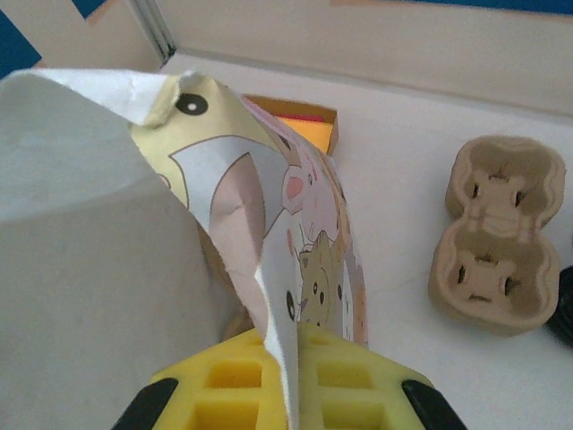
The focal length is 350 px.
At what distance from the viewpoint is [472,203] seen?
37.7 cm

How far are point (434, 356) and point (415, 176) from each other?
0.786ft

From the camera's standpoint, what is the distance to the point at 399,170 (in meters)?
0.508

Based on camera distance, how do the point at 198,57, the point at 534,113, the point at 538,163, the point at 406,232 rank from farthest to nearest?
1. the point at 198,57
2. the point at 534,113
3. the point at 406,232
4. the point at 538,163

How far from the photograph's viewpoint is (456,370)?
1.216 ft

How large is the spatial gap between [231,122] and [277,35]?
658 mm

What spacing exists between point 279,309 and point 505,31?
573mm

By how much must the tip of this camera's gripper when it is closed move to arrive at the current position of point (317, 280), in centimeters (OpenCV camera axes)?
(1.0, -1.0, 3.2)

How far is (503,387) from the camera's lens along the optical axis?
0.356 meters

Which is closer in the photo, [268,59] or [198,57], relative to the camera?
[268,59]

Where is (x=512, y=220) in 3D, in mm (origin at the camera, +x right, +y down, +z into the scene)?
(233, 6, 357)

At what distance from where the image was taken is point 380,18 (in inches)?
21.04

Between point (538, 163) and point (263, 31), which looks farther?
point (263, 31)

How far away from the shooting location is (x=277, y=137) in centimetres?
9.4

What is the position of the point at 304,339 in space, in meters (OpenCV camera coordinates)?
(0.005, 0.029, 0.081)

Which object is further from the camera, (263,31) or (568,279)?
(263,31)

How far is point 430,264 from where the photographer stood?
43.2 centimetres

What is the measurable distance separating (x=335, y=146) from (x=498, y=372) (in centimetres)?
35.6

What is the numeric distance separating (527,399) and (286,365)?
1.337ft

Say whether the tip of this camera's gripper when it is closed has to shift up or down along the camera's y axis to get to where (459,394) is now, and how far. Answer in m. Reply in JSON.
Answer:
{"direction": "down", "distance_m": 0.151}

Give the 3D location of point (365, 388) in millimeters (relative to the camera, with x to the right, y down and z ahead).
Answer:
(16, 34, 68)

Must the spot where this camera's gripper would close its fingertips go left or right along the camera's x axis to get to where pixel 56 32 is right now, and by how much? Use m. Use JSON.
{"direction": "left", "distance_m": 0.390}

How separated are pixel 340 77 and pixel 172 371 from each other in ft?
2.134

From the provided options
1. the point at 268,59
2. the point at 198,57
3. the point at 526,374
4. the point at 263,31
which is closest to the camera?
the point at 526,374

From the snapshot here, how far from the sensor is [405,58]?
0.571m

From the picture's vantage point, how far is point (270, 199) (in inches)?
2.95

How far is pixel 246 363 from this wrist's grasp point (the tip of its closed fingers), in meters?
0.025
